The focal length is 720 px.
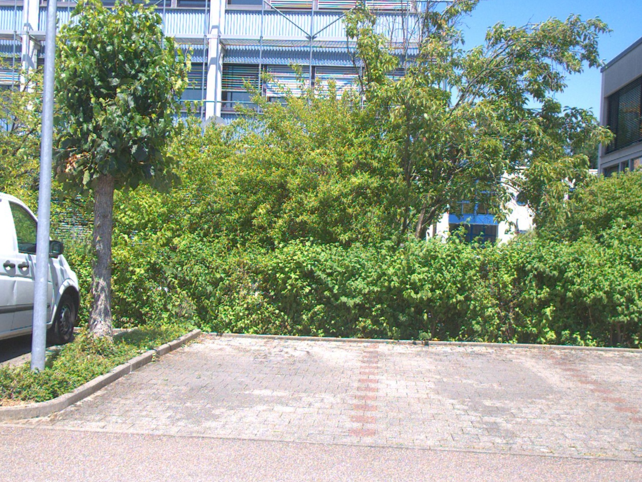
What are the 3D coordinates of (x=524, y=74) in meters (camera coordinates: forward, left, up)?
(14.61, -4.13, 3.23)

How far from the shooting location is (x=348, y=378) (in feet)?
25.2

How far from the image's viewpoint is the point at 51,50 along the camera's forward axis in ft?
20.9

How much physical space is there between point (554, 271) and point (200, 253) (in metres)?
5.26

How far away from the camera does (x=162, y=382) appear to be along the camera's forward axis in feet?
23.3

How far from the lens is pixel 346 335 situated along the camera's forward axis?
10.7 meters

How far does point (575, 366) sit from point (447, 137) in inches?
157

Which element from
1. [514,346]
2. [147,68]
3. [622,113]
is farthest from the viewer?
[622,113]

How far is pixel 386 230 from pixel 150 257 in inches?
148

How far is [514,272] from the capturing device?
10.5 metres

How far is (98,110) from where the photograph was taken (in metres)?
7.59

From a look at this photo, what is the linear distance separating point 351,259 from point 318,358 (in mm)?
1953

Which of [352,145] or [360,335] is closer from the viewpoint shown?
[360,335]

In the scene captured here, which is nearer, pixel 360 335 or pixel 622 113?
pixel 360 335

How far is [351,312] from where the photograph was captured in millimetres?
10619

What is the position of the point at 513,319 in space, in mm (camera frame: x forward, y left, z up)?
(10611, -2828, -1103)

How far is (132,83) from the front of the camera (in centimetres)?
780

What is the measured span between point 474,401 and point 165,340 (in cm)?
418

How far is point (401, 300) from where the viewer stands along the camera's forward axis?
10514 millimetres

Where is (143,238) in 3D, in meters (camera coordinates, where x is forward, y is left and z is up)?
(12.23, 3.04, 0.04)

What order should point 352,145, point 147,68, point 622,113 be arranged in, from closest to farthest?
point 147,68 → point 352,145 → point 622,113

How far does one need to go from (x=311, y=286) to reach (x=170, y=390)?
4117mm
